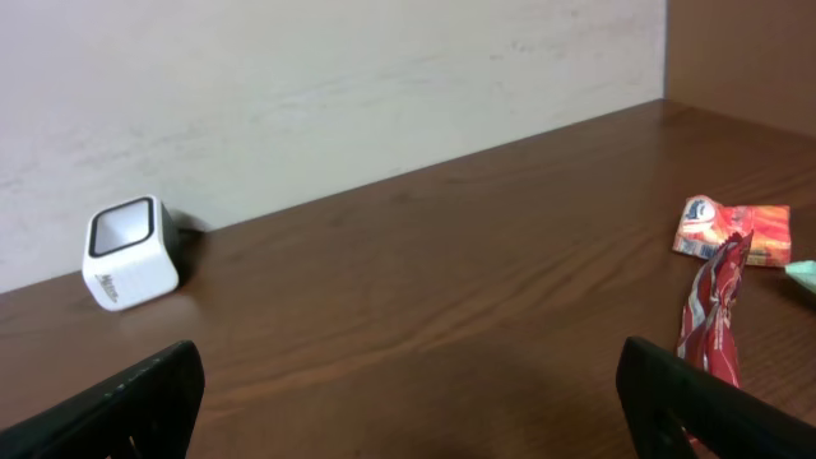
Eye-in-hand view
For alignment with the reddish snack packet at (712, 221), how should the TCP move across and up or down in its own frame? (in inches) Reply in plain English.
The in-plane displacement from the gripper axis to the reddish snack packet at (712, 221) amounts to 9.4 in to the right and 2.2 in down.
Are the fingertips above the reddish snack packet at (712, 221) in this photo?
No.
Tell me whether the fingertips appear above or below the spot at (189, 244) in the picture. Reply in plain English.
In the picture, the fingertips are below the spot at (189, 244).
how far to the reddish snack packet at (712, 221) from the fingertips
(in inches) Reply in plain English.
The Euclidean distance from the gripper fingertips to the reddish snack packet at (712, 221) is 13.1 in.
